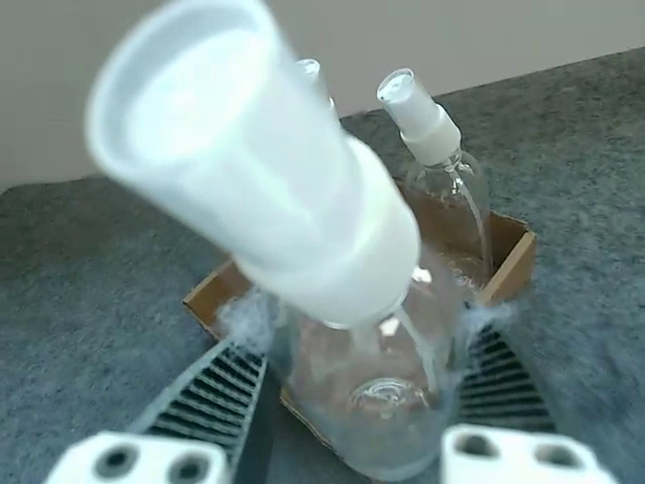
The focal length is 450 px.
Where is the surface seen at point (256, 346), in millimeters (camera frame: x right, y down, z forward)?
(-16, 25, 108)

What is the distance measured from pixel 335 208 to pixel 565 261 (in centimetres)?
24.9

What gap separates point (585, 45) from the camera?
39.0cm

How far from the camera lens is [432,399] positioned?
0.10 metres

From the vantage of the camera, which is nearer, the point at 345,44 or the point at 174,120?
the point at 174,120

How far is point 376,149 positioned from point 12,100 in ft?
1.22

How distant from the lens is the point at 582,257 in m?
0.27

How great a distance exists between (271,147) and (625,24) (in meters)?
0.44

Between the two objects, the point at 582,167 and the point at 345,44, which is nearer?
the point at 582,167

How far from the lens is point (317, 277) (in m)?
0.08

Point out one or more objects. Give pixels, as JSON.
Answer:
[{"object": "clear spray bottle", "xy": [375, 387]}]

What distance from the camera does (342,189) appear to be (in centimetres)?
7.2

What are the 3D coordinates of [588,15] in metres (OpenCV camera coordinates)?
(0.217, -0.185, 0.371)

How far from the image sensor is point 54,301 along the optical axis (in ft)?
1.31

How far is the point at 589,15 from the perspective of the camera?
0.37m

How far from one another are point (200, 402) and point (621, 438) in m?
0.20

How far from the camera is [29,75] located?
439 millimetres

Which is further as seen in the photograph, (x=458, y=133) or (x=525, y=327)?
(x=525, y=327)
